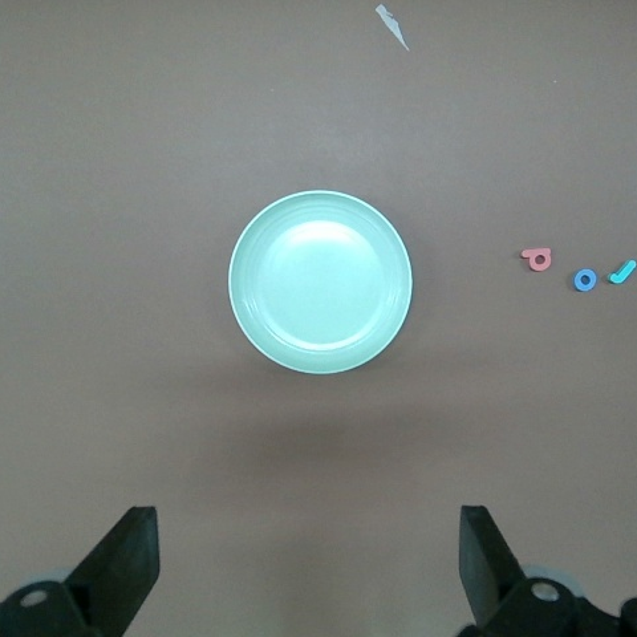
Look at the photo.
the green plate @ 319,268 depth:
57.2 centimeters.
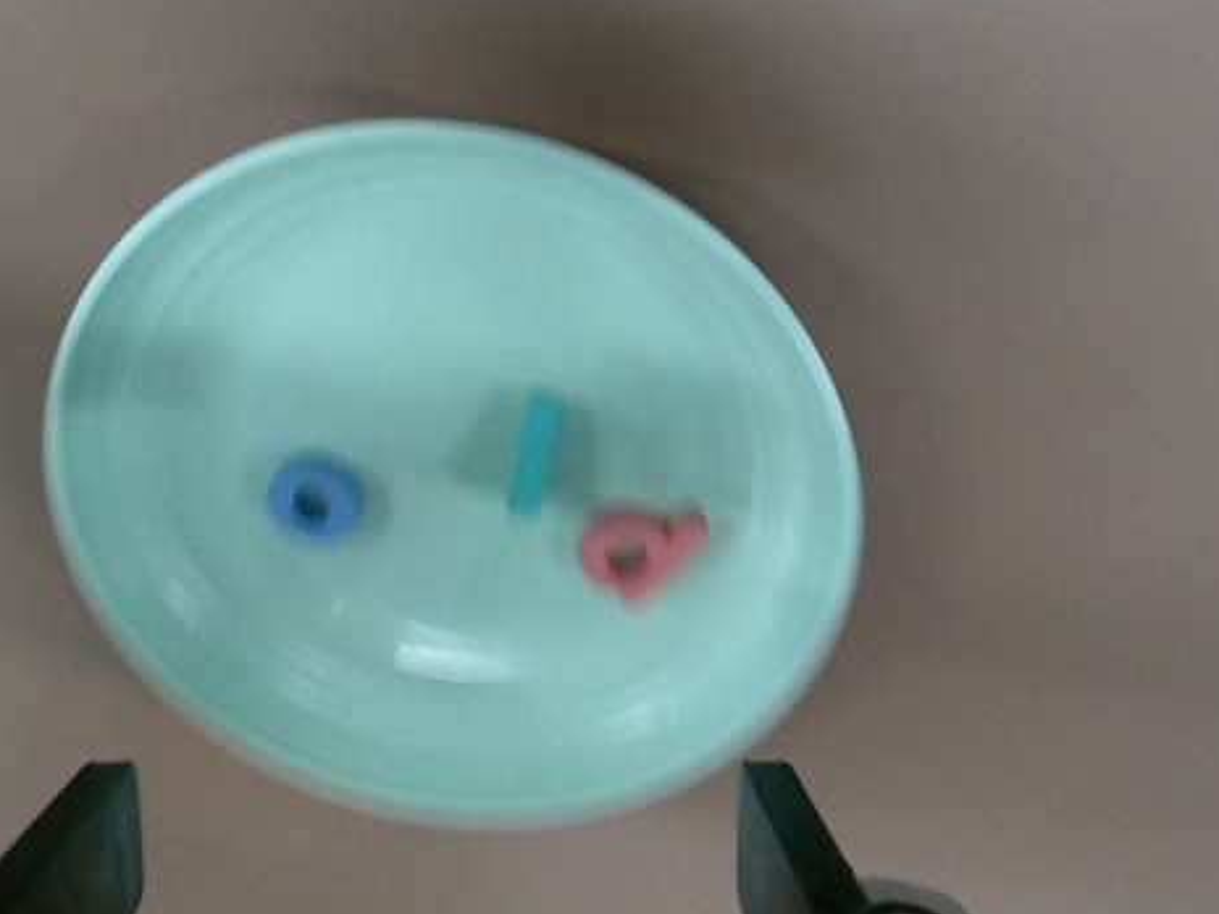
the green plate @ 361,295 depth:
24.5 centimeters.
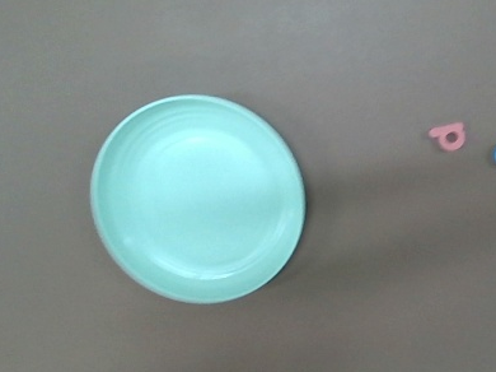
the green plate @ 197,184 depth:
47.6 centimeters.
